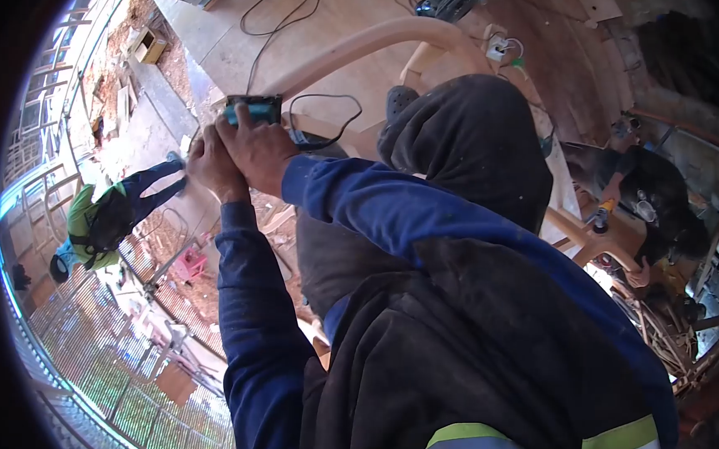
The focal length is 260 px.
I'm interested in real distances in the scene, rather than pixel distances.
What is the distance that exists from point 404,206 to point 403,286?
96mm

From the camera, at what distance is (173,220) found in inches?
80.65

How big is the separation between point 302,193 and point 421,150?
27.8 centimetres

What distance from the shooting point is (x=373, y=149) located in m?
0.737

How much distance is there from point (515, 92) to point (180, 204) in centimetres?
254.5

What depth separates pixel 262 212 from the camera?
82.49 inches

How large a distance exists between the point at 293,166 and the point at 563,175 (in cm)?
144.2

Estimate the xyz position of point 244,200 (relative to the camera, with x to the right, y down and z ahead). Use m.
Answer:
(-0.163, -0.034, 0.335)

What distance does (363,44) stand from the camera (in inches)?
13.56

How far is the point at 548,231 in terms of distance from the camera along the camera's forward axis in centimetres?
111.4

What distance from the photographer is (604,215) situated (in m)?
0.731

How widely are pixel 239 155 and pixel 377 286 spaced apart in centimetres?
24.2

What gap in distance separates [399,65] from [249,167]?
3.085 feet

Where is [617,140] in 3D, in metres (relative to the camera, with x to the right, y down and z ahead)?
(2.452, -0.883, 1.400)

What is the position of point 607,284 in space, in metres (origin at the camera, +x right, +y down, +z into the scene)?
(2.611, 0.622, 1.688)

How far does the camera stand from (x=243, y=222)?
1.078 feet

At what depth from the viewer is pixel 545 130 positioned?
3.231 feet

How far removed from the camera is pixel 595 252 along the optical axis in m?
0.511
